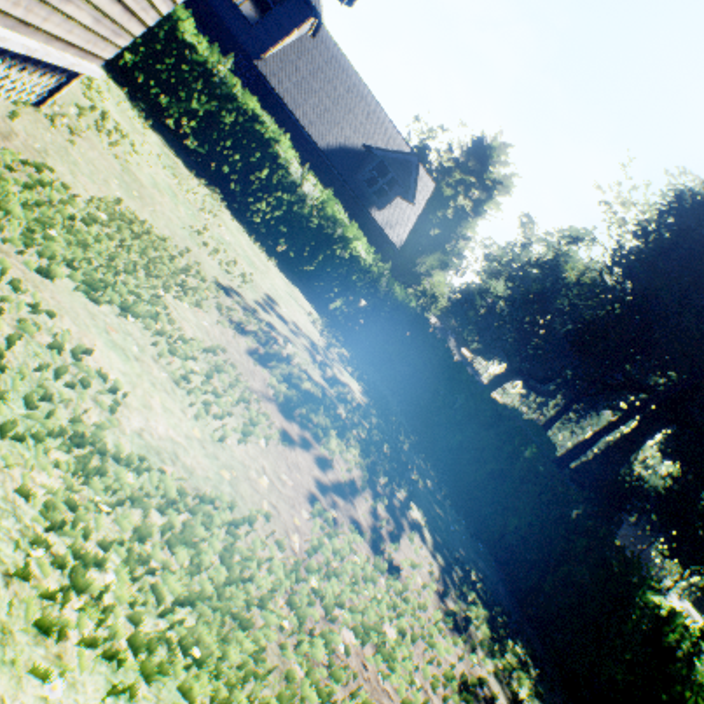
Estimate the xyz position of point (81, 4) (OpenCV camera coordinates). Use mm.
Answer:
(-2569, -3321, 5163)

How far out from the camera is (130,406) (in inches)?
168

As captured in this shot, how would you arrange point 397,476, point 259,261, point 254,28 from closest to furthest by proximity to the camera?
point 397,476, point 259,261, point 254,28

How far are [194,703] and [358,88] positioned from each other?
2960 cm

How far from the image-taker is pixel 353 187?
1006 inches

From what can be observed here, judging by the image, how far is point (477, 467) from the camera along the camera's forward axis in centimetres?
1479

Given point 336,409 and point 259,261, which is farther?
point 259,261

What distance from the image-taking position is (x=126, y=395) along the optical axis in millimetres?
4171

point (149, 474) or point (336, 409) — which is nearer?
point (149, 474)

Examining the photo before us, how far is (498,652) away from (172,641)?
19.6 feet

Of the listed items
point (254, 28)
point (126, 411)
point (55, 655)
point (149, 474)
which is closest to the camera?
point (55, 655)

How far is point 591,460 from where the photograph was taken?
146 ft

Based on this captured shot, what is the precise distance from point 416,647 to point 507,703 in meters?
1.99

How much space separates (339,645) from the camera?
4.34m

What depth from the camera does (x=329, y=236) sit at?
16731 mm

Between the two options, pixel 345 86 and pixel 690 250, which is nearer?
pixel 345 86

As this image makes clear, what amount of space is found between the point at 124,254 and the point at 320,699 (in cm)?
457

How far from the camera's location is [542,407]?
76481mm

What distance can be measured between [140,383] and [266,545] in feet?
5.20

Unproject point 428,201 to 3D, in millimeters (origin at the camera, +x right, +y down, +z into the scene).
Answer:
(8795, -17231, 61357)

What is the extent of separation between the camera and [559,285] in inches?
2648

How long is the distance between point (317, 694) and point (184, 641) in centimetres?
115

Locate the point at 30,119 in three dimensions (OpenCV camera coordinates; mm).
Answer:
(-3889, -2856, 6825)
